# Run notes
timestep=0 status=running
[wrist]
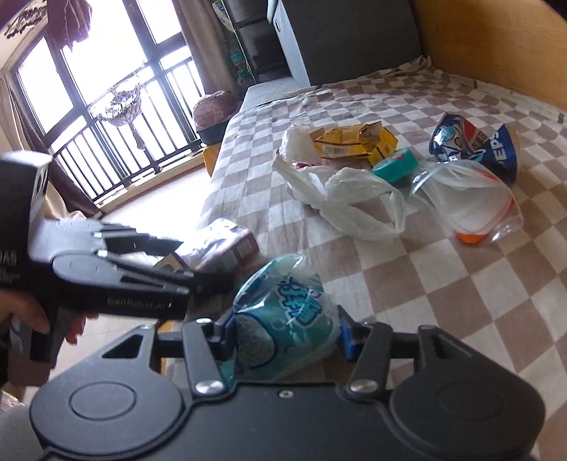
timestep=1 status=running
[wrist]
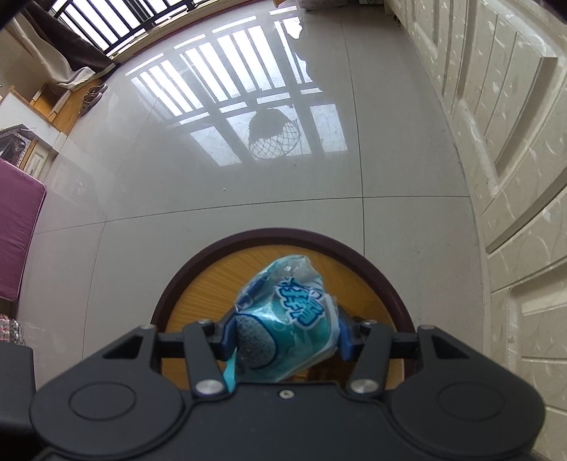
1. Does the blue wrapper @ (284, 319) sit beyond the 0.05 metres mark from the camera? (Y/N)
Y.
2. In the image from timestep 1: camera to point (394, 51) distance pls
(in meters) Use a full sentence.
The range from the camera to point (394, 51) is 0.627 metres.
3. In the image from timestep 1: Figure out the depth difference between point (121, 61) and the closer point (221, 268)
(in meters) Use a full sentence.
Relative to point (221, 268), point (121, 61) is further back by 1.207 metres.
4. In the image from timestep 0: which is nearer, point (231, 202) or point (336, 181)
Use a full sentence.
Comparing how far point (231, 202) and point (336, 181) are from the camera, the nearer is point (336, 181).
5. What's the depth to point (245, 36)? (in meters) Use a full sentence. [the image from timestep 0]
The picture puts point (245, 36) at a depth of 1.039 metres.
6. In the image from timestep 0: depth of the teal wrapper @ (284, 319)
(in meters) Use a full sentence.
The teal wrapper @ (284, 319) sits 0.115 metres from the camera.
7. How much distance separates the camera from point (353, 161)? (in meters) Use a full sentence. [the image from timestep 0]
Point (353, 161) lies at roughly 0.307 metres from the camera.
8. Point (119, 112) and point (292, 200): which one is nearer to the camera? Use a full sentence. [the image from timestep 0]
For point (119, 112) versus point (292, 200), closer to the camera is point (292, 200).
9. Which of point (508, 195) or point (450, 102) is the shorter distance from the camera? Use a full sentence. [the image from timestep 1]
Of point (508, 195) and point (450, 102), the camera is closer to point (508, 195).
